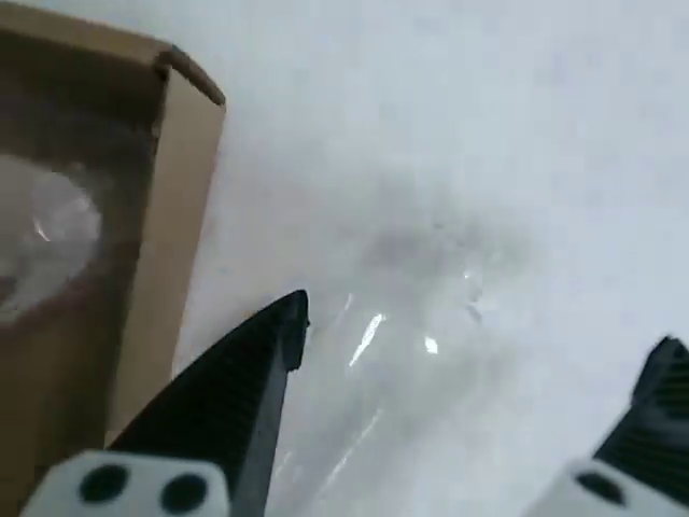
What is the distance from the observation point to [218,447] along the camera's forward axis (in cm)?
8.5

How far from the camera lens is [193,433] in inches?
3.43

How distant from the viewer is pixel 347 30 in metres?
0.15

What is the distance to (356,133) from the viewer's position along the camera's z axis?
15.2 cm

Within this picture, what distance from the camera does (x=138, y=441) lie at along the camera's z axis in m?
0.08

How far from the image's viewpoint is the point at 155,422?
0.09 m

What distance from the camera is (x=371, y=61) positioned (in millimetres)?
151

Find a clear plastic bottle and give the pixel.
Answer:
[388,372]
